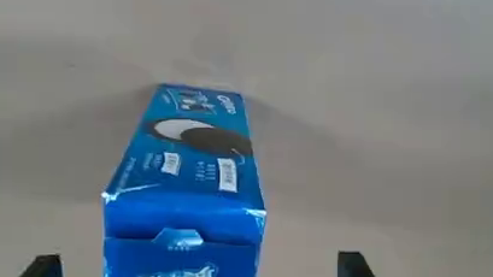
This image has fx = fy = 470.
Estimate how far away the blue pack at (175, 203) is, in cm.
17.4
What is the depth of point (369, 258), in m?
0.37
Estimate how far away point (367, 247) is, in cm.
36.9
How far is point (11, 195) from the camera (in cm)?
35.4
